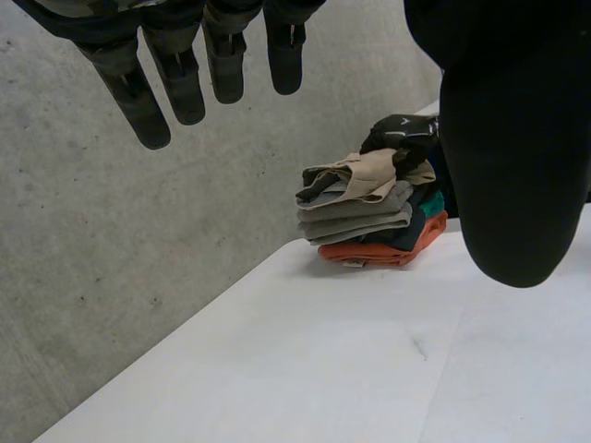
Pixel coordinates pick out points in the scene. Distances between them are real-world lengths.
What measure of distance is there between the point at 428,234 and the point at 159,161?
0.568 metres

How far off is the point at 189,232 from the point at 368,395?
0.545 meters

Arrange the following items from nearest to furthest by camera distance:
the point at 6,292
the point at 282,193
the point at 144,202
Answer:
the point at 6,292 < the point at 144,202 < the point at 282,193

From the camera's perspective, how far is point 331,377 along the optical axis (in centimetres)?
43.9

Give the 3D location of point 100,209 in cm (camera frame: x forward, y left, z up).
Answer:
(65.9, 35.8, 2.8)

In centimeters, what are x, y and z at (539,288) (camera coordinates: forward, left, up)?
(46.0, -31.1, -8.2)

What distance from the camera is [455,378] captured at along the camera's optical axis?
0.372 m

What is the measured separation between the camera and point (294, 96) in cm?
115.6

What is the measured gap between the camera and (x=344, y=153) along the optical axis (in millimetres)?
1368

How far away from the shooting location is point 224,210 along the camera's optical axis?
2.911 ft

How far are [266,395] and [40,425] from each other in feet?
1.263

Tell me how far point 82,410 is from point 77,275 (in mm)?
217

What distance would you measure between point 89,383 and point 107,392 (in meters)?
0.042

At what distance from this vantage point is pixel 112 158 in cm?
68.5

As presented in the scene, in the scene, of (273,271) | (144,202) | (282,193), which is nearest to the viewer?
(144,202)

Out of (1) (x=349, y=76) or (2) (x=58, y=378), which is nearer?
(2) (x=58, y=378)

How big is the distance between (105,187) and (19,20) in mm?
295

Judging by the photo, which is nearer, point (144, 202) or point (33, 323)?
point (33, 323)

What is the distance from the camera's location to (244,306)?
2.377 feet

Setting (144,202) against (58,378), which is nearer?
(58,378)

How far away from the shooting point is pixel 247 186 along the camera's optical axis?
3.125ft

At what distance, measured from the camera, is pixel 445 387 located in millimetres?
367

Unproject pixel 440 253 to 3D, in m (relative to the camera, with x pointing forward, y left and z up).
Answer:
(0.640, -0.256, -0.051)
